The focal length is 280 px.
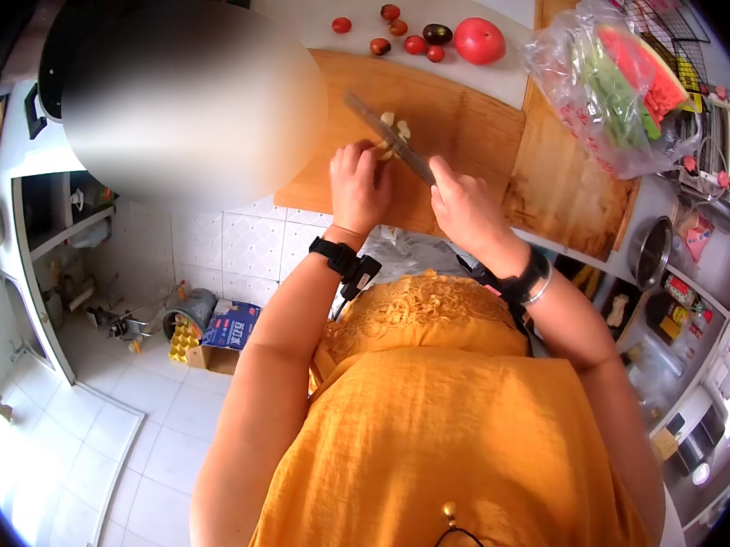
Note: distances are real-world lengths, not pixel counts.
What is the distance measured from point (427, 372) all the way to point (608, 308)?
0.850m

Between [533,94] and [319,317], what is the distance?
1.607 feet

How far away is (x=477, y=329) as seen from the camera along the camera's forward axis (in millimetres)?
289

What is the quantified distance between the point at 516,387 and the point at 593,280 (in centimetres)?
117.4

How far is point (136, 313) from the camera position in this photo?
1.020m

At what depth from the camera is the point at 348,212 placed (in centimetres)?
35.4

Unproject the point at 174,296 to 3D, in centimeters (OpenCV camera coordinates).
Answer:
(-95.3, 11.1, 116.9)

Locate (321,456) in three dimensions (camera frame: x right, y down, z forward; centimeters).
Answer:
(-2.8, 11.9, 15.4)

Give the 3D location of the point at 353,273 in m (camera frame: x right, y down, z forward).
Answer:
(-0.016, 0.000, 0.389)

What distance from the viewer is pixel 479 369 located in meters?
0.199

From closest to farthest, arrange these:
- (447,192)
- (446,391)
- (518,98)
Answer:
1. (446,391)
2. (447,192)
3. (518,98)

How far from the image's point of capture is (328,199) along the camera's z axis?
396 mm

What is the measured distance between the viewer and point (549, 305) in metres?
0.256

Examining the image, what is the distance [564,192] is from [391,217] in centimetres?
34.0

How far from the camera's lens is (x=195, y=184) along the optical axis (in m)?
1.041

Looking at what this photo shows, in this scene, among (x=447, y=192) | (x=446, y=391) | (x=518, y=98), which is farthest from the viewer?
(x=518, y=98)

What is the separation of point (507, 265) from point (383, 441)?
0.688 ft

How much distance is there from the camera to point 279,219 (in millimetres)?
1154

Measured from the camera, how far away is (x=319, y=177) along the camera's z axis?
0.393 m

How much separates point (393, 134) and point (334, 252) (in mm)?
186

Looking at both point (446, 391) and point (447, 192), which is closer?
point (446, 391)

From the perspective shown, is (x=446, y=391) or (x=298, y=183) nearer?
(x=446, y=391)
